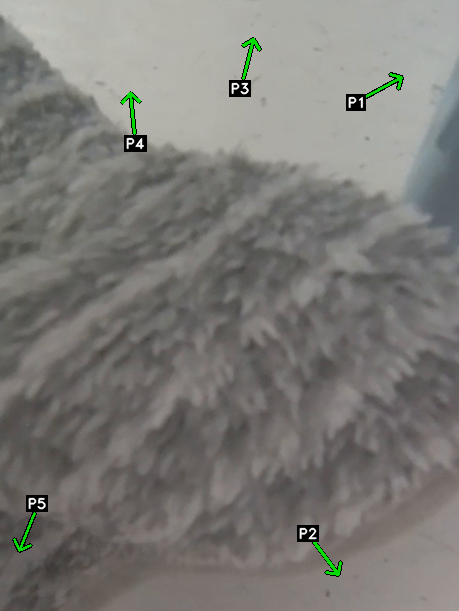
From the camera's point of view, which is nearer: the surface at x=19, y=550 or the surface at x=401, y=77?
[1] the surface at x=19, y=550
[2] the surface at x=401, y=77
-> [1] the surface at x=19, y=550
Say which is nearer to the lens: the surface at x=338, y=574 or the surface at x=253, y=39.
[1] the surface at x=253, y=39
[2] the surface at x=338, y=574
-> [2] the surface at x=338, y=574
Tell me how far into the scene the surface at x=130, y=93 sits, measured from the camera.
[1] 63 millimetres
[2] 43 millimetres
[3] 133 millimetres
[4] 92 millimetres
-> [3] 133 millimetres
